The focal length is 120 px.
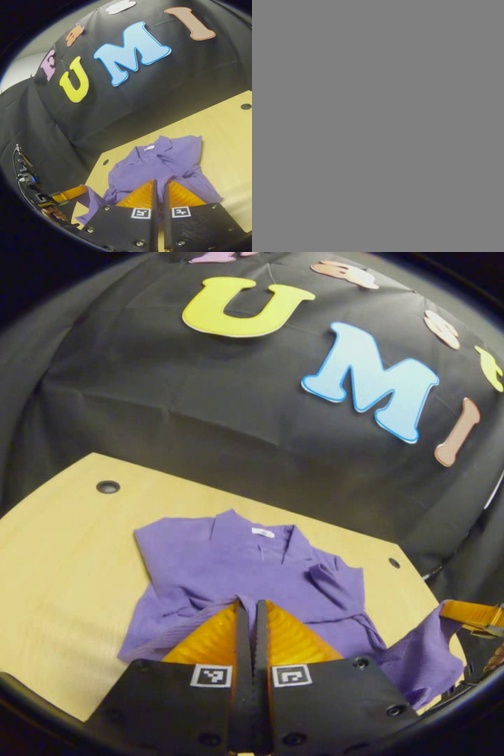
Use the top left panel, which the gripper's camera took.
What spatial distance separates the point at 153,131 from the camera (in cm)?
63.4

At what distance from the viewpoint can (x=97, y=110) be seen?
706mm

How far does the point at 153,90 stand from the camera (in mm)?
508

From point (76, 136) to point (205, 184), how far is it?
100.3 centimetres

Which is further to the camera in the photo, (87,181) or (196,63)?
(87,181)

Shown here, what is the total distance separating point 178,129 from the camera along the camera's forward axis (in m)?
0.479

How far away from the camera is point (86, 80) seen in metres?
0.627

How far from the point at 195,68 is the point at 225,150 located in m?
0.418

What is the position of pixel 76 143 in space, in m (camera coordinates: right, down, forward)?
(-0.503, 0.181, 1.023)

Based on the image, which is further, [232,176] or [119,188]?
[119,188]

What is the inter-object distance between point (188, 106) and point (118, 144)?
0.534 metres

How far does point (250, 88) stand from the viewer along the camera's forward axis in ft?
0.902

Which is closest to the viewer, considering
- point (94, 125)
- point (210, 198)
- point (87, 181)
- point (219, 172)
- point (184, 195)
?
point (184, 195)

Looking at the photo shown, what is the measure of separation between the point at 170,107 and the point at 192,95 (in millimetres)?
130

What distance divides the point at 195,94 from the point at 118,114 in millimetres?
438

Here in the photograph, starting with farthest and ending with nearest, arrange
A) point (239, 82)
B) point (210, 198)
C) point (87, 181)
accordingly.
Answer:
1. point (87, 181)
2. point (239, 82)
3. point (210, 198)

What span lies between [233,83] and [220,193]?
56.6 cm

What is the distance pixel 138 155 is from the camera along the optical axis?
0.501 m

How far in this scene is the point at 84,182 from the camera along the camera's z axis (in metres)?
1.056

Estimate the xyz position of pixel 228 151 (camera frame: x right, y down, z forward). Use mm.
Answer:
(283, 83, 212)

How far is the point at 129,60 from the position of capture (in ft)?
1.530

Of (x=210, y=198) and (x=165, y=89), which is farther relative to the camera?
(x=165, y=89)

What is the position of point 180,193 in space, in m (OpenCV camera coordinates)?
(0.051, 0.081, 0.088)
